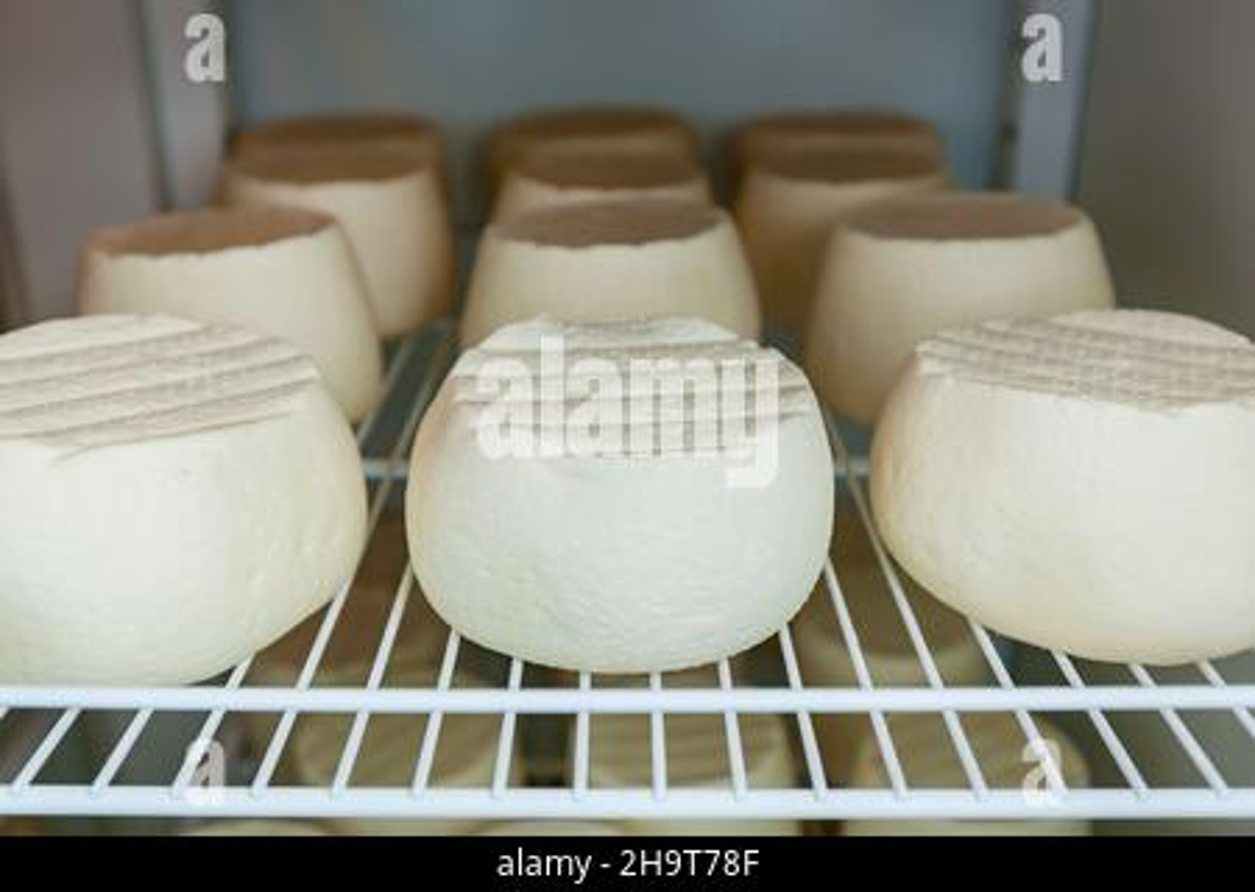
Operator: Give an estimate of the overall length of the blurred cheese in background at [941, 282]. [m] No need to be exact.
Robot: Approx. 0.12 metres.
Operator: What's the actual width across the cylindrical cheese at [620, 497] (m)? No need to be exact.
Robot: Approx. 0.13 metres.
Operator: For the blurred cheese in background at [941, 282] and the cylindrical cheese at [620, 497], which is farther from the camera?
Robot: The blurred cheese in background.
